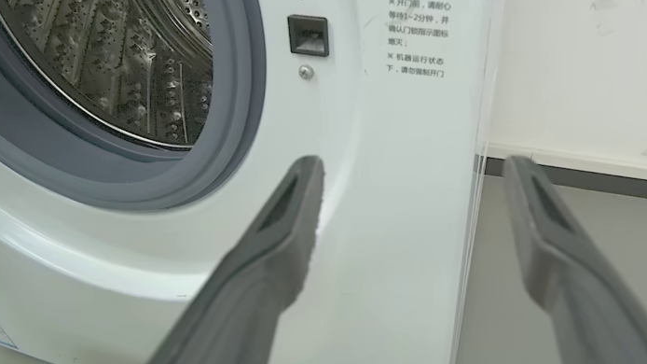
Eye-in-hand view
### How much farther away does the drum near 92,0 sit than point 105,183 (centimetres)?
27.0 centimeters

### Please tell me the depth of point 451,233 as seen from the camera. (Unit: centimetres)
27.6 centimeters

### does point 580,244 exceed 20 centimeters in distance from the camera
no

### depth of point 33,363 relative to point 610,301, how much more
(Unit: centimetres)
61.3 centimeters

